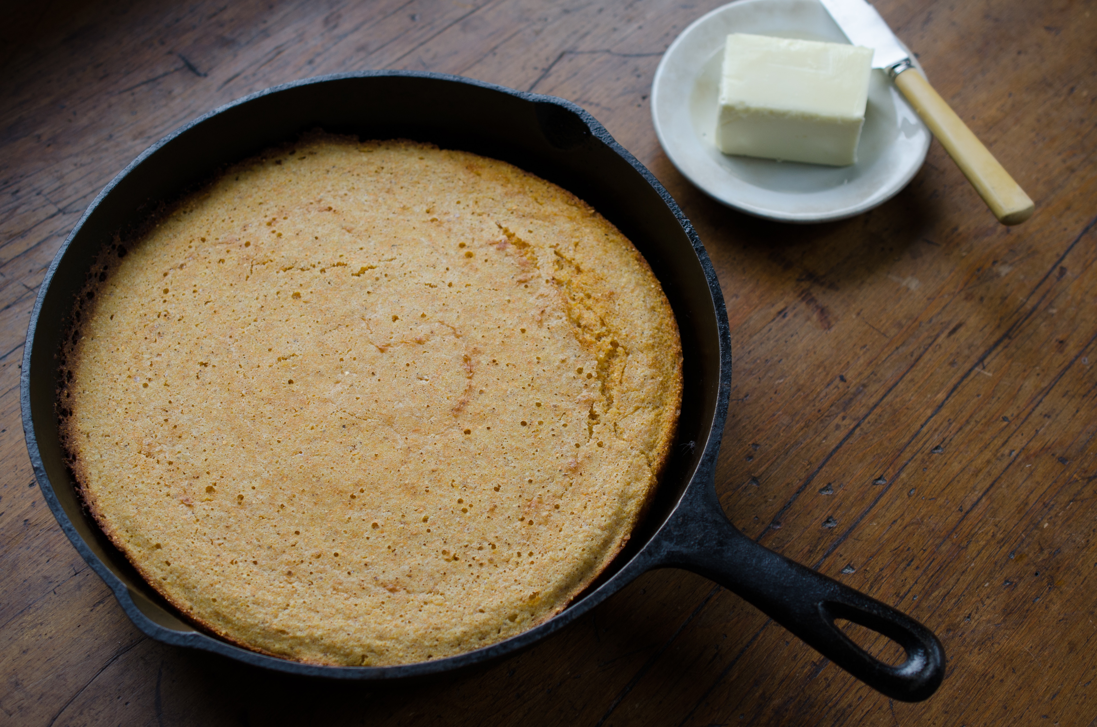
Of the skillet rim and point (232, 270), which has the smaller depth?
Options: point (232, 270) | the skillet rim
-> the skillet rim
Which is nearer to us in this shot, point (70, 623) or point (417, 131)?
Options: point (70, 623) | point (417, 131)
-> point (70, 623)
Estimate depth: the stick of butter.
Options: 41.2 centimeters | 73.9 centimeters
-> 41.2 centimeters
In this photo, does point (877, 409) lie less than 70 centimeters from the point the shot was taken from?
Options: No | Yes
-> Yes
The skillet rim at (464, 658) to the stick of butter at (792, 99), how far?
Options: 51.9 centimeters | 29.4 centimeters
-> 29.4 centimeters
